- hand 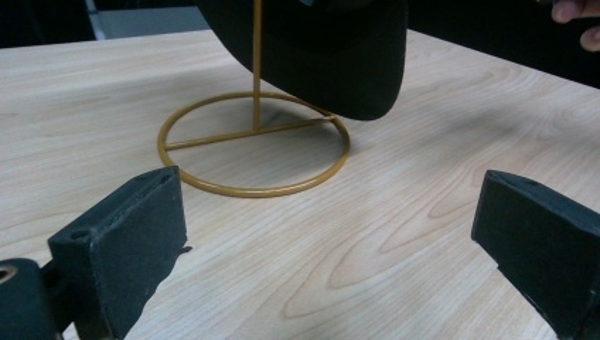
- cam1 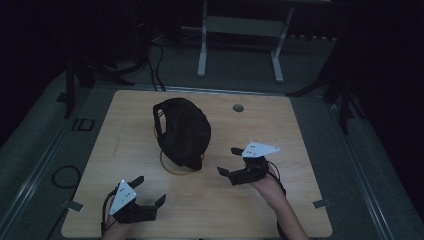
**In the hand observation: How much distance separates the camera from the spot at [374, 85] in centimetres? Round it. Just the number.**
20

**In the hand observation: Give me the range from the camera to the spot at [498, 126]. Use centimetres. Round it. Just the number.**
31

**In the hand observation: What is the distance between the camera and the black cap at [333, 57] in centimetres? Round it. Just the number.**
19

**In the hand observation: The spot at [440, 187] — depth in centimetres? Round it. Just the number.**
23

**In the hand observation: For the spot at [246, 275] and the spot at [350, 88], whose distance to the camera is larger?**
spot at [350, 88]

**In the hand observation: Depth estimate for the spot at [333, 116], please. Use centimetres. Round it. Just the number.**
29

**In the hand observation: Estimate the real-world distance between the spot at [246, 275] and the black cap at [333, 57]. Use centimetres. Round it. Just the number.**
14

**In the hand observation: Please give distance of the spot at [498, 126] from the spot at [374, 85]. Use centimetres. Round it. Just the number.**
19

